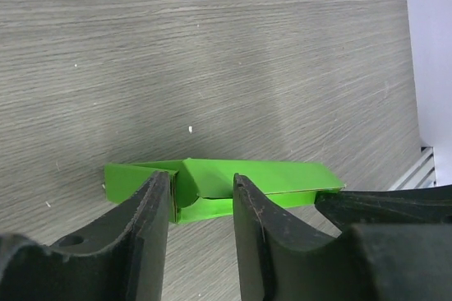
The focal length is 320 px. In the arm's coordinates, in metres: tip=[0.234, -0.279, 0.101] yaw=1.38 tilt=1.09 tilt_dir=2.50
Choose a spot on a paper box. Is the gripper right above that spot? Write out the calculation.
Paper box: pixel (200, 181)
Going straight down, the gripper lands at: (194, 180)
Offset right in the picture ≈ 0.004 m
Offset up in the picture ≈ 0.000 m
Picture right, in the arm's axes = (cos(yaw), sin(yaw)) = (cos(1.38), sin(1.38)) = (0.190, 0.982)
Picture up, in the arm's axes = (-sin(yaw), cos(yaw)) = (-0.982, 0.190)
Move = offset right × picture right + offset up × picture up = 0.004 × (0.190, 0.982) + 0.000 × (-0.982, 0.190) = (0.001, 0.004) m
New position = tip + move = (0.234, -0.279) + (0.001, 0.004) = (0.235, -0.275) m
Distance to move = √(0.001² + 0.004²) = 0.004 m
Lined up (within 0.02 m)? 0.004 < 0.02, so yes
